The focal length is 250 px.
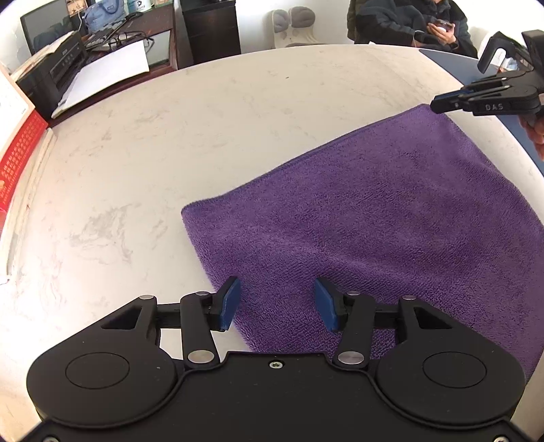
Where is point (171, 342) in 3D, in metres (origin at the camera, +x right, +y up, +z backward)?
(-0.073, -0.086, -0.155)

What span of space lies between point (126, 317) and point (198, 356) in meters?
0.038

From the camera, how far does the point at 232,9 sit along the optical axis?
1085 millimetres

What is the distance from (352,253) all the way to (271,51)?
14.44 inches

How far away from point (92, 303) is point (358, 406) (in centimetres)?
21.6

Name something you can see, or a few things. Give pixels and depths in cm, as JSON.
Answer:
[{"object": "pale marble worktop", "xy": [170, 143], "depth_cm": 25.4}]

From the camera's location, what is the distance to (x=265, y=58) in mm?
347

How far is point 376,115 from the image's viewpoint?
0.876 feet

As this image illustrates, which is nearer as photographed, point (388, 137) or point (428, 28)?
point (388, 137)

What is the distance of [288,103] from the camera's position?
279 mm

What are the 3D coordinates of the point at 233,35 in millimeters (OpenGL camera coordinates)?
(-253, 1136, -1240)

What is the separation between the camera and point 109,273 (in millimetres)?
182

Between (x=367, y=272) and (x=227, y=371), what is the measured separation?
0.459 feet

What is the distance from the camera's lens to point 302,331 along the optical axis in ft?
0.503

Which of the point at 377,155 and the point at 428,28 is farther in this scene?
the point at 428,28

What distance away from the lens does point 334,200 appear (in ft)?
0.665

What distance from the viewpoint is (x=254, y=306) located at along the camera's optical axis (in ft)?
0.534

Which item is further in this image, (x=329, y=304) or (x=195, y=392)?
(x=329, y=304)
